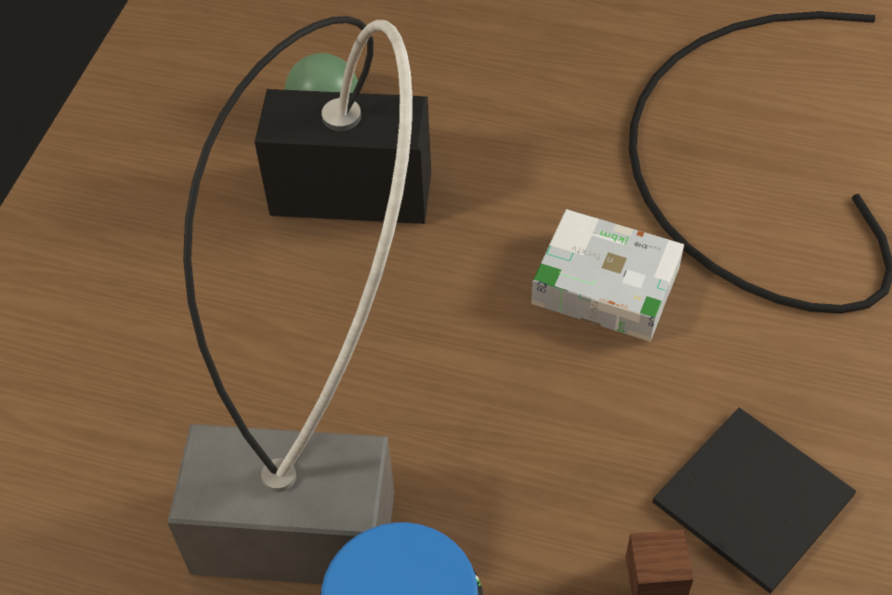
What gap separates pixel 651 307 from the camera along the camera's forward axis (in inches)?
34.42

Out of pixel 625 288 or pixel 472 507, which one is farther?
pixel 625 288

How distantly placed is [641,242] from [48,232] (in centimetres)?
43.1

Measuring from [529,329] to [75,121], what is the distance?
0.403m

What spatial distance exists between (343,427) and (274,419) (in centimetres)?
4.6

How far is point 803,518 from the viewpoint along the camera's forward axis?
0.806 m

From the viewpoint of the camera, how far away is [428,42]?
106.9cm

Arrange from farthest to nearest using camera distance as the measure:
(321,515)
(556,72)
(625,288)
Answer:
(556,72) > (625,288) > (321,515)

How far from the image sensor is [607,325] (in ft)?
2.942

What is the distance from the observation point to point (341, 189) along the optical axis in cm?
93.1

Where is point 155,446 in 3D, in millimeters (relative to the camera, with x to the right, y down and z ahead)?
(-190, 97, 854)

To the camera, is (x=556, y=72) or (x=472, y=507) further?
(x=556, y=72)

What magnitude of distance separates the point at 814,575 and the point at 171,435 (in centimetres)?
41.6

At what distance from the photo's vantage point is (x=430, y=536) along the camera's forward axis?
68.9 cm

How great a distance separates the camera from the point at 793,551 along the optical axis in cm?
79.3

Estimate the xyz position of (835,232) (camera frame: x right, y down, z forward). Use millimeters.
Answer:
(281, -47, 944)

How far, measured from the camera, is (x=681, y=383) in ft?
2.861
